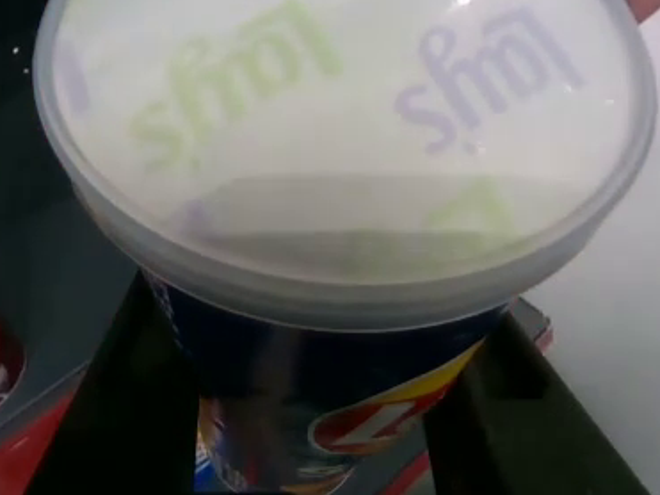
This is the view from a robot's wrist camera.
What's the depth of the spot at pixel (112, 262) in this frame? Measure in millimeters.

368 millimeters

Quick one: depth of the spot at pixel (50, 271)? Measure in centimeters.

36.5 centimeters

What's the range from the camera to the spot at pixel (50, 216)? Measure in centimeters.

39.6 centimeters

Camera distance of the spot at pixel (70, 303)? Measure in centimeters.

34.9 centimeters

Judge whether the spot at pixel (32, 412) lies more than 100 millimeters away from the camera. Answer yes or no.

yes

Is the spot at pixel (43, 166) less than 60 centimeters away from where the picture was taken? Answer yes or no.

yes

